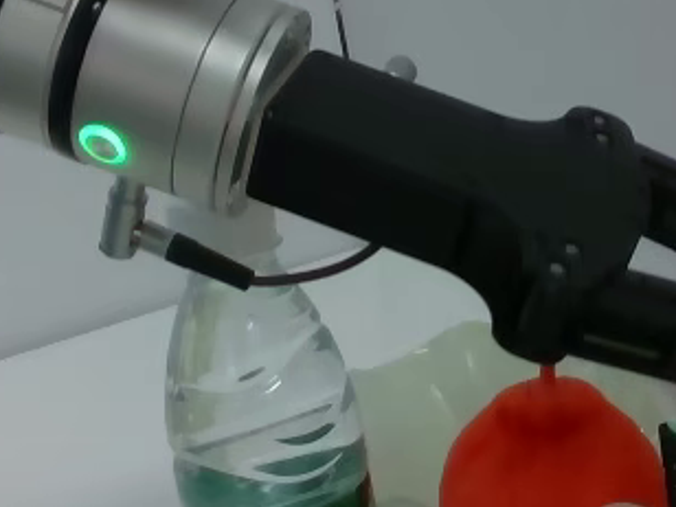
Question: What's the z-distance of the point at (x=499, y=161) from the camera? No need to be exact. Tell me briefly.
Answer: From the lens, the point at (x=499, y=161) is about 32 centimetres away.

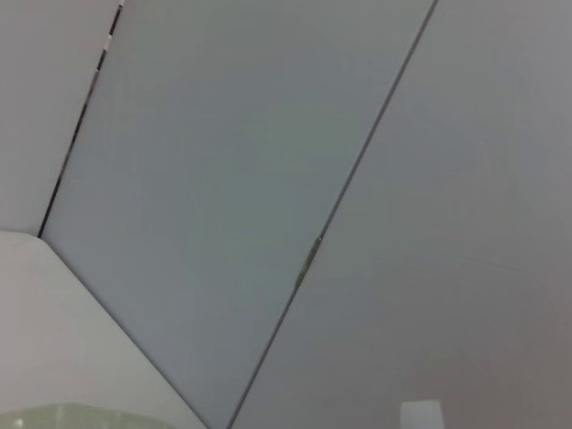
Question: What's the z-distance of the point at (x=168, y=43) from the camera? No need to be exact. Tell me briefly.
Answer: From the lens, the point at (x=168, y=43) is about 61 centimetres away.

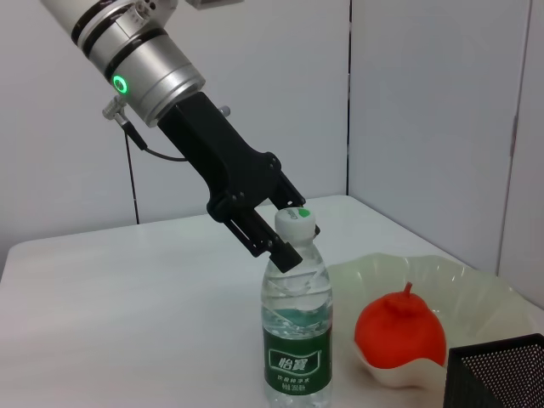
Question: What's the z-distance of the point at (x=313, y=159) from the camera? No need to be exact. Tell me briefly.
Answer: From the lens, the point at (x=313, y=159) is about 97 centimetres away.

